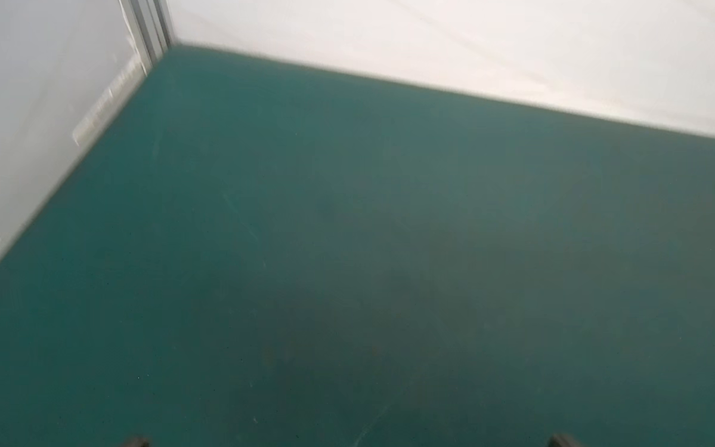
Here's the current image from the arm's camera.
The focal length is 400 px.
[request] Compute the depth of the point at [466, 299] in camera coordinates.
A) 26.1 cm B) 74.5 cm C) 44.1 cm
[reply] A
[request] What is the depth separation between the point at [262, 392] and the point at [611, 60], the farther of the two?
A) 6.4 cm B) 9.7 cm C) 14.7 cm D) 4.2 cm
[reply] C
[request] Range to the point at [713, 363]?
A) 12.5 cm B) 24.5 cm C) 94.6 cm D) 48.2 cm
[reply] B
